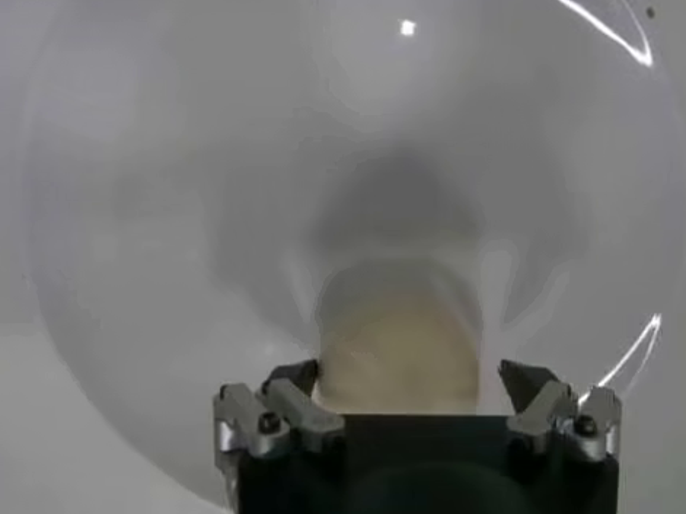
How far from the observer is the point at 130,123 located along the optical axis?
0.237 m

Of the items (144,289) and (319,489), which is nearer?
(319,489)

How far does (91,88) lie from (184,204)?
6.6cm

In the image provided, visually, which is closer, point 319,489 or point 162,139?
point 319,489

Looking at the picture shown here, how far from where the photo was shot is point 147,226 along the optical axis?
242 mm

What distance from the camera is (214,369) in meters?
0.247

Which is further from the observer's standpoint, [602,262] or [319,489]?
[602,262]

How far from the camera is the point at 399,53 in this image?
242 mm

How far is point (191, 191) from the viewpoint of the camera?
0.798 feet

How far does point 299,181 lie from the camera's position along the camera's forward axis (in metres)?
0.244

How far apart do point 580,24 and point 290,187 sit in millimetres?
171

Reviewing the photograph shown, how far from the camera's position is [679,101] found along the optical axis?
252 mm

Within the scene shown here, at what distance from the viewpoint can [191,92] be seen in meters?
0.239

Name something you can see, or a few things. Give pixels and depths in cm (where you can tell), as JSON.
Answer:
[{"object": "baozi", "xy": [398, 351]}, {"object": "plate", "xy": [136, 206], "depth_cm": 24.1}]

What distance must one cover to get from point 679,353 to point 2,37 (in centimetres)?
39.1

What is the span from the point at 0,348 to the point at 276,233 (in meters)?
0.144

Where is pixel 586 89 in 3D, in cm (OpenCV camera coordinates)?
(12.8, -8.8, 23.9)

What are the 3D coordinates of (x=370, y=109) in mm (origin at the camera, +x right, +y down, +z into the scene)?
(15, -75, 244)
